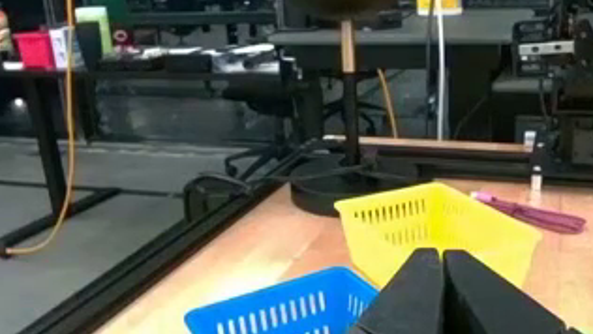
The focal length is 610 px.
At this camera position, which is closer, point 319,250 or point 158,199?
point 319,250

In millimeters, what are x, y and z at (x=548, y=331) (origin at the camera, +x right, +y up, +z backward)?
(30, -19, -68)

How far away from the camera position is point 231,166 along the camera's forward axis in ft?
12.70

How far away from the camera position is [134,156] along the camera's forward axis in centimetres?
433.3

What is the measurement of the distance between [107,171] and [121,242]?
122.5cm

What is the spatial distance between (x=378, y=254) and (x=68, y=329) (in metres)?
0.23

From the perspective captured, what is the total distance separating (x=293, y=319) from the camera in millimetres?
408

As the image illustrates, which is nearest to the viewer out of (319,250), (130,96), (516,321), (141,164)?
(516,321)

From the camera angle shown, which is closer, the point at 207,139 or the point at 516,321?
the point at 516,321

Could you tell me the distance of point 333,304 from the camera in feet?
1.36

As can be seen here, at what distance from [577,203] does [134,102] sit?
4.17 meters

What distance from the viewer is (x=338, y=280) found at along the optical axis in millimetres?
414

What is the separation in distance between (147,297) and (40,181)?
3708 mm

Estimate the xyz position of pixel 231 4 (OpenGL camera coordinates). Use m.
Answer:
(-0.389, 1.013, -3.894)

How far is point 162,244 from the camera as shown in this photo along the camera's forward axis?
0.58 meters

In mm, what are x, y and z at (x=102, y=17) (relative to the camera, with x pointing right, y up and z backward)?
(-750, 586, -2518)

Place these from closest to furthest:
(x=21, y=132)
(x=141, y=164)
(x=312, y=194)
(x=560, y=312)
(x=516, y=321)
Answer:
(x=516, y=321) → (x=560, y=312) → (x=312, y=194) → (x=141, y=164) → (x=21, y=132)

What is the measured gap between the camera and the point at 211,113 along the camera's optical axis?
13.965 feet

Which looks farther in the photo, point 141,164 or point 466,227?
point 141,164

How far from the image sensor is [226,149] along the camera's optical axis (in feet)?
13.94

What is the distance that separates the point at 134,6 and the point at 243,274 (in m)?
3.94

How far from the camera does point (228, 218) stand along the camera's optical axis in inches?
25.97

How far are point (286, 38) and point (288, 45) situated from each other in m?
0.02
